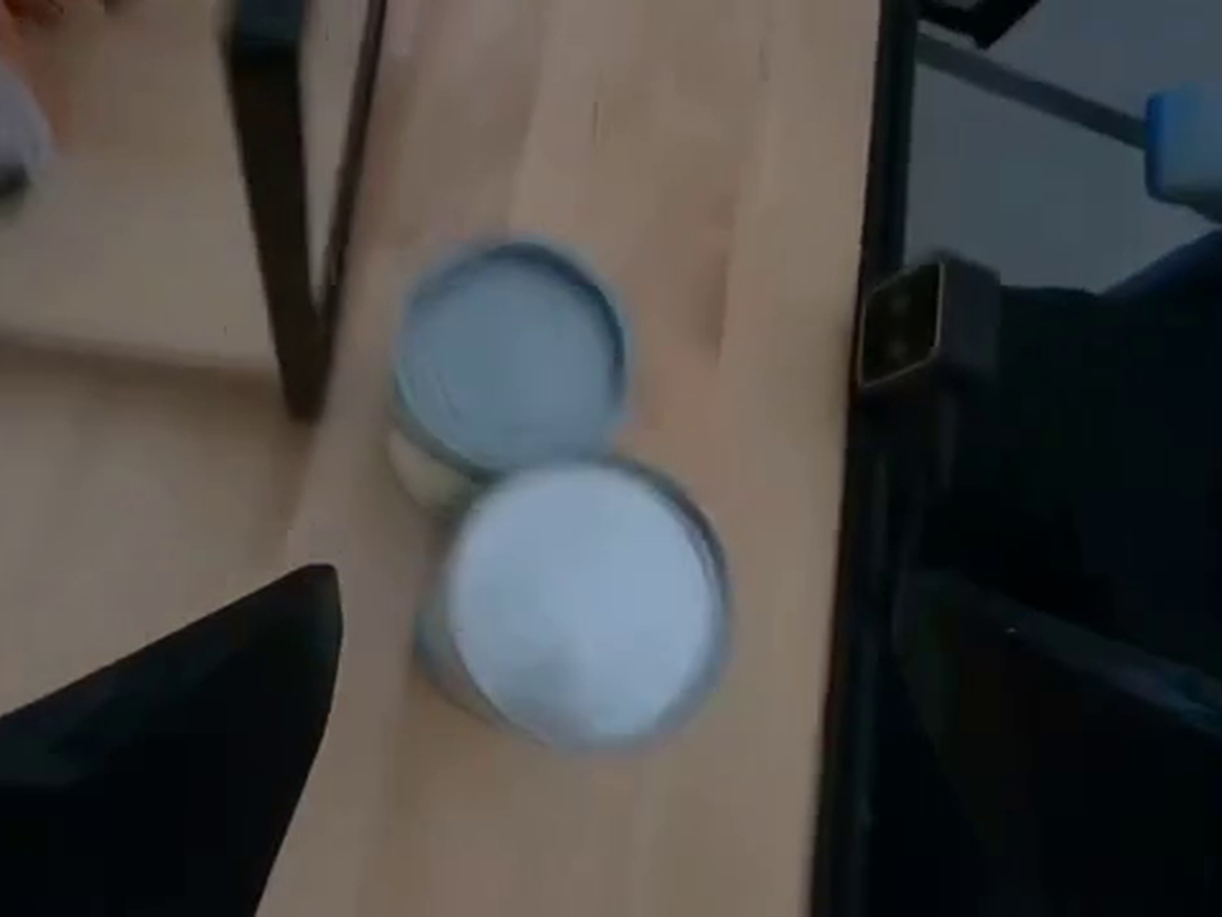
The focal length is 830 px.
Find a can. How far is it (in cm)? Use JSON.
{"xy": [571, 620], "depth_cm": 18.9}
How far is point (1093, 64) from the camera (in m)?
1.452
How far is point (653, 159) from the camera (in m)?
0.339
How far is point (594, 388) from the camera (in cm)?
22.1
